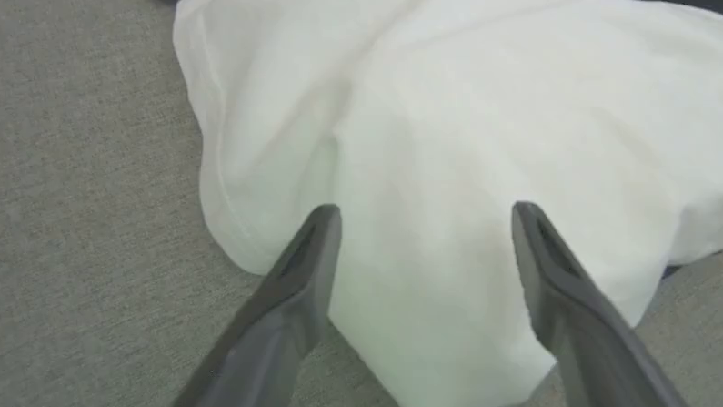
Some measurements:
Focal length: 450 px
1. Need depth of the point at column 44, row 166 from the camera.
Maybe 17.8cm.
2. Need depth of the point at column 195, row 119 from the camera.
Maybe 18.8cm.
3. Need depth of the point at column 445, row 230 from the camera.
Maybe 14.4cm.
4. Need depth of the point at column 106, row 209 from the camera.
Maybe 17.3cm.
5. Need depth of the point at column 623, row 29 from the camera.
Maybe 20.0cm.
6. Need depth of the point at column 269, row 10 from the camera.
Maybe 18.4cm.
